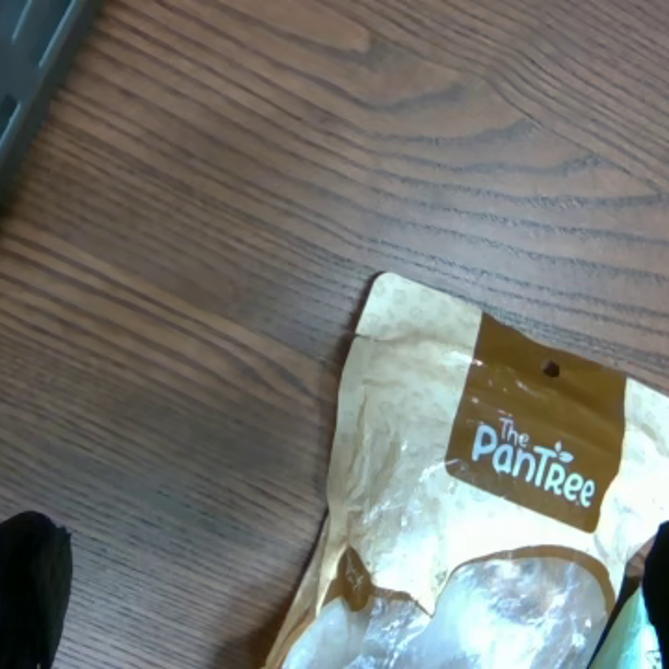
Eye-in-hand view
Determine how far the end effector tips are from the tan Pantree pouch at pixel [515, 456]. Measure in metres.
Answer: Approx. 0.134 metres
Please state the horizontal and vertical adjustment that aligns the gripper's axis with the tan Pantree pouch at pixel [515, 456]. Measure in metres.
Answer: Right by 0.060 metres; down by 0.060 metres
